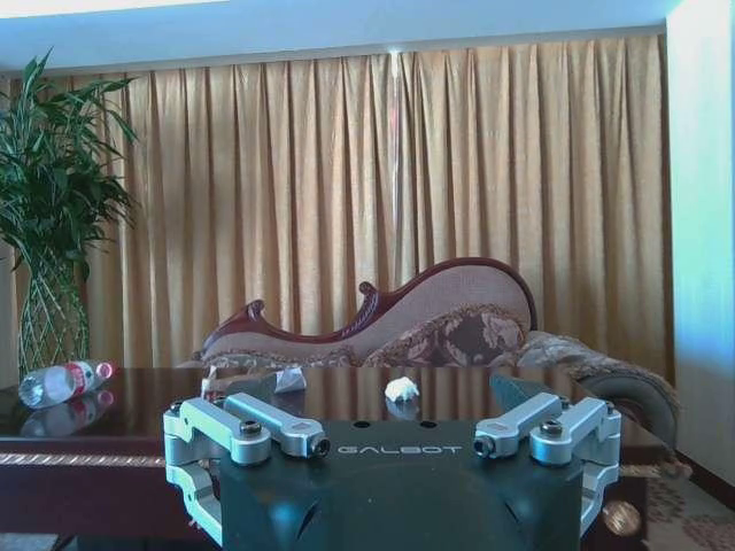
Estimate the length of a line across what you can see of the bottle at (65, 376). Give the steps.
Physical span ≈ 6.6 cm
Opposite edges: (63, 364), (71, 399)
Span in pixels = sqrt((71 - 63)^2 + (399 - 364)^2) = 36 px
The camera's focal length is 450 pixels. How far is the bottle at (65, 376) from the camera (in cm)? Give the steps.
Depth = focal length * physical span / span in pixels = 450 * 6.6 / 36 = 82.5 cm
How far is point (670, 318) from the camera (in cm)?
257.1
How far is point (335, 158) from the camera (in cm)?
278.2
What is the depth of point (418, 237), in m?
2.761
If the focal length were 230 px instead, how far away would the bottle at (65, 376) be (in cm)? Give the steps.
Depth = focal length * physical span / span in pixels = 230 * 6.6 / 36 = 42.2 cm
